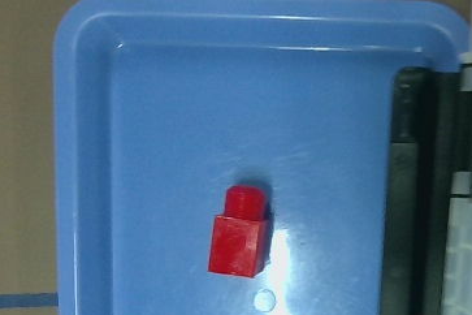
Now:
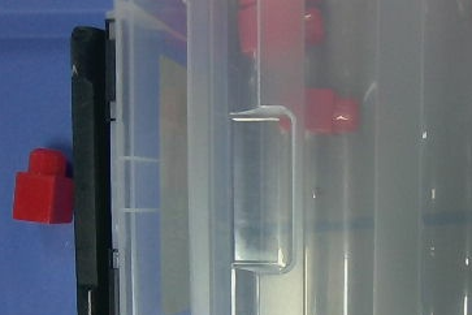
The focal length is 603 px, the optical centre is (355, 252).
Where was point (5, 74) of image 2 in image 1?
[186, 91]
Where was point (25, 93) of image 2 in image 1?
[209, 114]
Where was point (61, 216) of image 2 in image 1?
[259, 266]
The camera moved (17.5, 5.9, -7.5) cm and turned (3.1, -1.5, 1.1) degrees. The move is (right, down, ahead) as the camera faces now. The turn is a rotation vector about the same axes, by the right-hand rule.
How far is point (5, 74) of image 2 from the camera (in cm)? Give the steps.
Same point in image 1: (186, 91)
Lens distortion: small
With the camera's turn undone = (186, 91) rotated by (-3.1, 1.5, -1.1) degrees = (202, 130)
Disparity in x = 202 - 5 = 197 px
Pixels from centre = 202 - 355 = -153 px
Depth = (focal length * move right - pixels from centre * move ahead) / disparity = (603 * 17.5 - (-153) * (-7.5)) / 197 = (10552.5 - 1147.5) / 197 = 9405 / 197 = 47.7 cm
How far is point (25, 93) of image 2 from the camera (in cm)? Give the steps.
Same point in image 1: (209, 114)
Lens distortion: small
With the camera's turn undone = (209, 114) rotated by (-3.1, 1.5, -1.1) degrees = (225, 151)
Disparity in x = 225 - 25 = 200 px
Pixels from centre = 225 - 355 = -130 px
Depth = (focal length * move right - pixels from centre * move ahead) / disparity = (603 * 17.5 - (-130) * (-7.5)) / 200 = (10552.5 - 975) / 200 = 9577.5 / 200 = 47.9 cm
